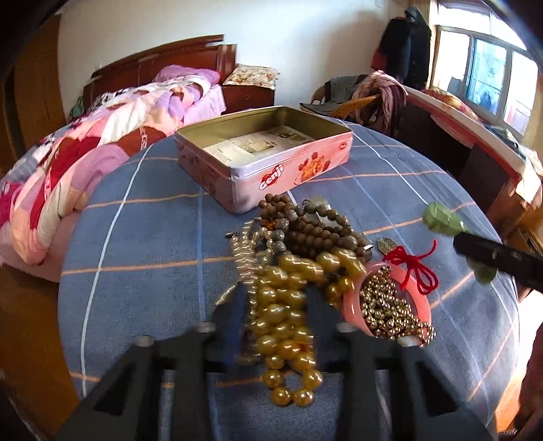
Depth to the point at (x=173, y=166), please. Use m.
approximately 0.241 meters
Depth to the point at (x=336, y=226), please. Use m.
approximately 0.148 meters
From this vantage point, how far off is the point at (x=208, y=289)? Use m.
approximately 0.134 meters
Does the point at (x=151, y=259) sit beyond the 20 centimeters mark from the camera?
no
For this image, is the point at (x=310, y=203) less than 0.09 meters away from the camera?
no
